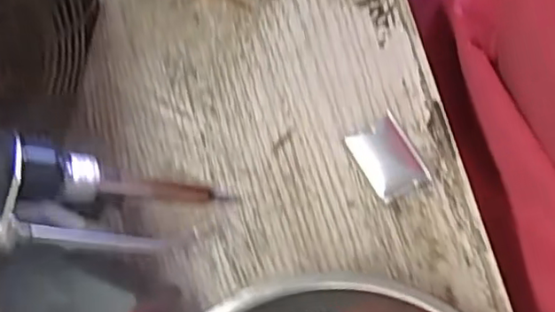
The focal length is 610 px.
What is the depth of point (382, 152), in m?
0.312
